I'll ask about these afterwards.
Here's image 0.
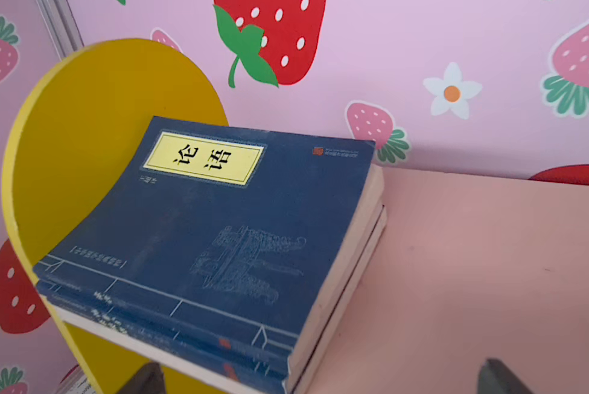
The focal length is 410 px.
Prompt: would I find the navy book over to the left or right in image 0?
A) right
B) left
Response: B

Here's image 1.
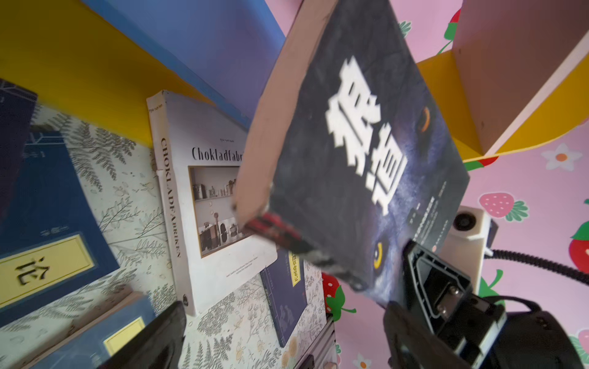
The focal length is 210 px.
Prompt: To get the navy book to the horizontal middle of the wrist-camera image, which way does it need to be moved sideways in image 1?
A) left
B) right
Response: B

